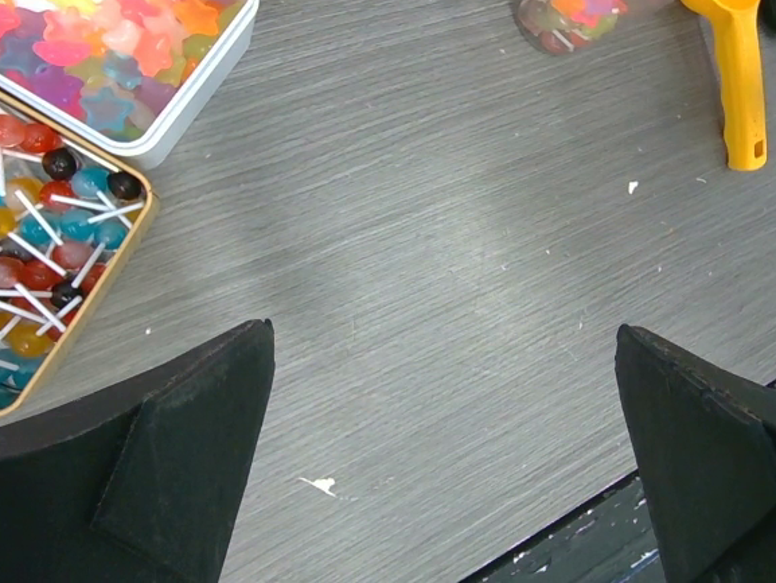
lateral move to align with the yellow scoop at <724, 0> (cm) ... 18.8 right
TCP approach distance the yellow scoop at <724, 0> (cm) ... 30.9
